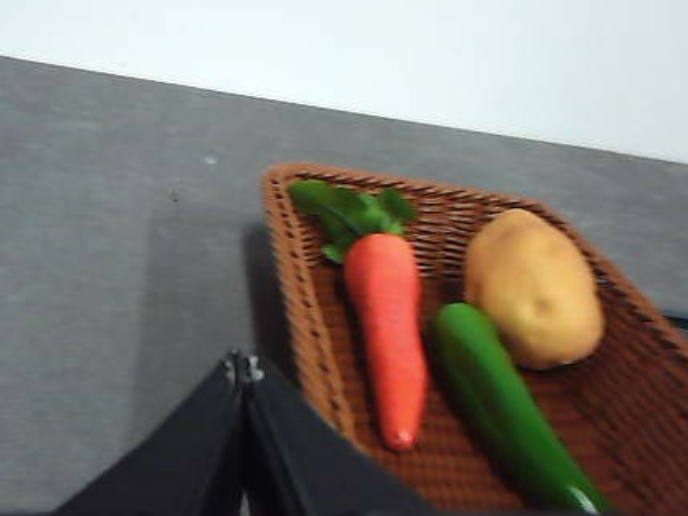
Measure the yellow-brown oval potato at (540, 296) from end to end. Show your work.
Actual span ≈ 8.7 cm
Opposite edges: (484, 226), (588, 356)
Span in pixels = √((588 − 484)² + (356 − 226)²) = 166 px
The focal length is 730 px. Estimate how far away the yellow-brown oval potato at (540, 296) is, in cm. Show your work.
Depth = focal length × actual span / span in pixels = 730 × 8.7 / 166 = 38.3 cm
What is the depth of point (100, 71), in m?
0.735
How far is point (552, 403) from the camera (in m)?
0.363
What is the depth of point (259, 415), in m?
0.104
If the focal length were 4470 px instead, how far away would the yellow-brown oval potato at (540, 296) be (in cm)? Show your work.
Depth = focal length × actual span / span in pixels = 4470 × 8.7 / 166 = 234.3 cm
